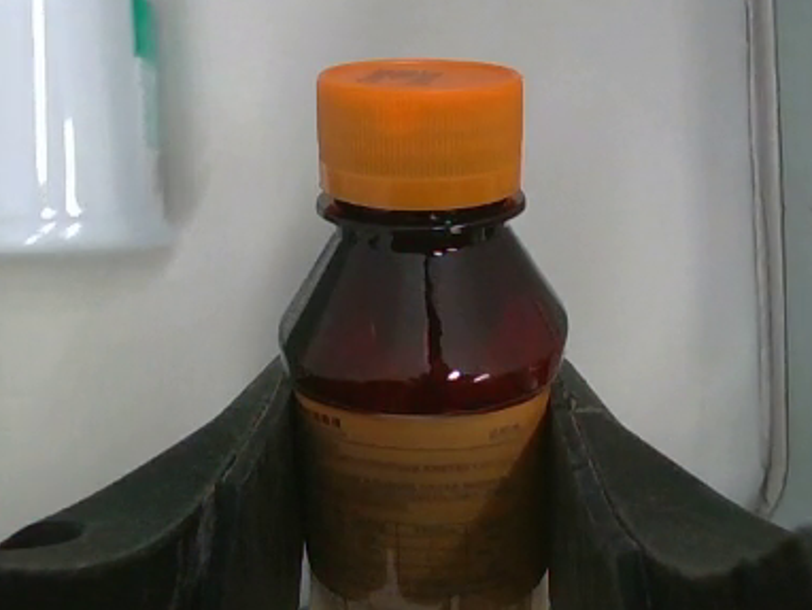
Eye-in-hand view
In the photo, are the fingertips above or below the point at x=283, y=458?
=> Above.
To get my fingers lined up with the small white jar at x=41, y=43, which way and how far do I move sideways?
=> 7.8 cm to the left.
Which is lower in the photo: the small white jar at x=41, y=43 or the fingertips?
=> The fingertips.
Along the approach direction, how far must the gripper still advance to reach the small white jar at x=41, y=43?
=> 5.6 cm.
